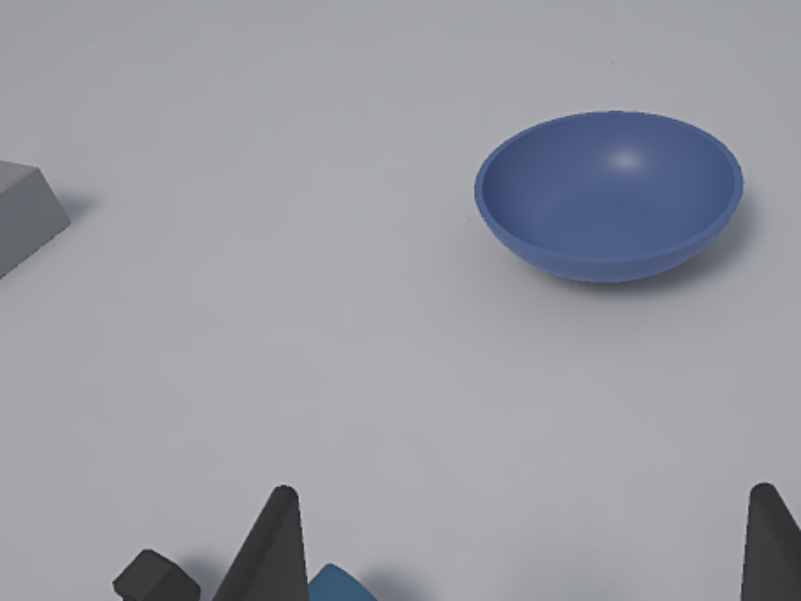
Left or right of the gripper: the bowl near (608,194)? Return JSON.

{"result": "right"}

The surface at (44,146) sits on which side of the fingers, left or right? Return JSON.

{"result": "left"}

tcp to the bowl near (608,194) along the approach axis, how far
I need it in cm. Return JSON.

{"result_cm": 22.0}

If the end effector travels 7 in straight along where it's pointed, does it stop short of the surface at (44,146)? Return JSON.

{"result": true}

